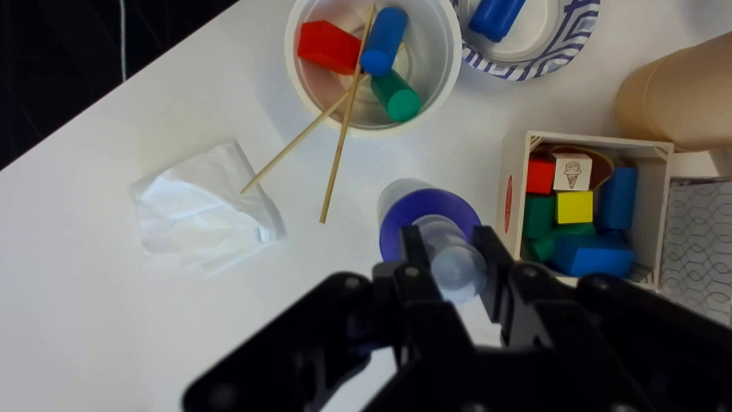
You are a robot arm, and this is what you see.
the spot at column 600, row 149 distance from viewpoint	17 inches.
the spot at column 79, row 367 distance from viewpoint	18 inches.
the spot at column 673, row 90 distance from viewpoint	15 inches.
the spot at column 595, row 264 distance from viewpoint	16 inches.
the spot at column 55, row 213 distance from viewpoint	17 inches.
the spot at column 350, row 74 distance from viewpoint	16 inches.
